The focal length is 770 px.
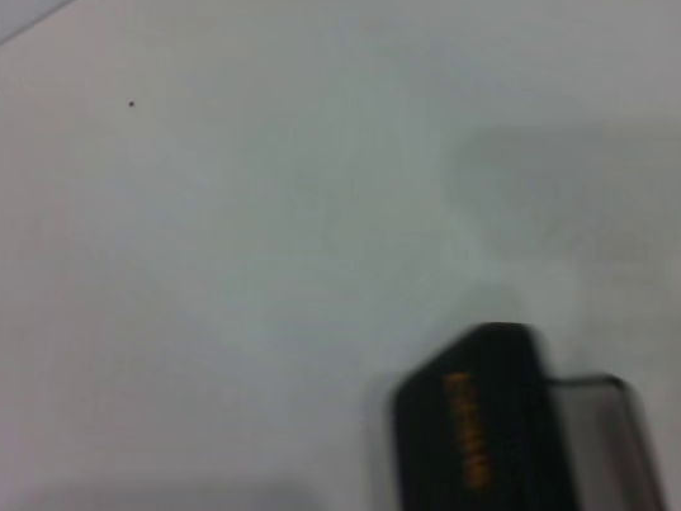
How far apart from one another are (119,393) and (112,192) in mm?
84

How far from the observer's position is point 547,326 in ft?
0.913

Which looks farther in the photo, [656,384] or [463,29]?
[463,29]

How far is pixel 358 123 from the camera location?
32.3cm

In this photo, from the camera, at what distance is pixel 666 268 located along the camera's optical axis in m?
0.286

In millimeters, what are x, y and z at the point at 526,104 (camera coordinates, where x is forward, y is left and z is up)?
(322, -78, 63)

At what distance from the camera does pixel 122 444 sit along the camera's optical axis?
0.269 metres

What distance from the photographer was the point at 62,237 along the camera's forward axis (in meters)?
0.306

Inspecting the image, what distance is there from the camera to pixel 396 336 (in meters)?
0.280

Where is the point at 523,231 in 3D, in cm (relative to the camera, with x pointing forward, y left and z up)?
(29.6, -7.0, 0.9)

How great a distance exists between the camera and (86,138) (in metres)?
0.327

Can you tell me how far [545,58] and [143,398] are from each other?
0.216 metres

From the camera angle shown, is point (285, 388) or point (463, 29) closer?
point (285, 388)

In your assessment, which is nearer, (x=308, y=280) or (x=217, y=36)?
(x=308, y=280)

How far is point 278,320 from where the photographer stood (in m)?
0.285

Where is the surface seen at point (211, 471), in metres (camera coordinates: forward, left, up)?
(0.263, 0.043, -0.073)

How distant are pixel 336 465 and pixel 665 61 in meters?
0.218

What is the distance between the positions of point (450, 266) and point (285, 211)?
6.9 centimetres

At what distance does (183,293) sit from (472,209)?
0.116 meters

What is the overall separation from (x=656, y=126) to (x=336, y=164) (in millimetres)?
131

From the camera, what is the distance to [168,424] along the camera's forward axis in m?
0.271
